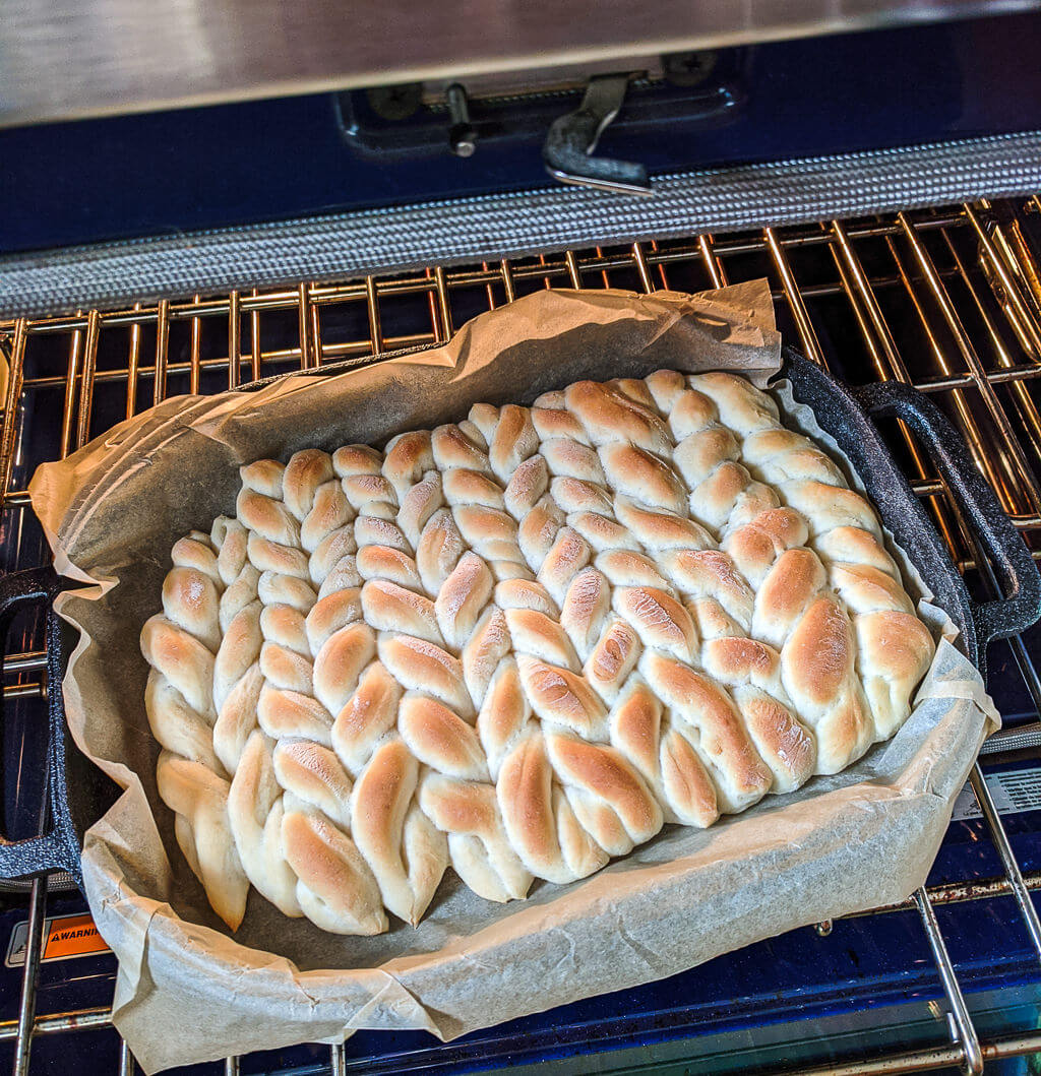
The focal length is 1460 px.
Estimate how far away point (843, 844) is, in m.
0.553
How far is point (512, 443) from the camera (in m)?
0.679
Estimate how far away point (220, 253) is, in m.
0.489
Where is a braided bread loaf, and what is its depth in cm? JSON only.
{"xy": [517, 650], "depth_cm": 60.9}
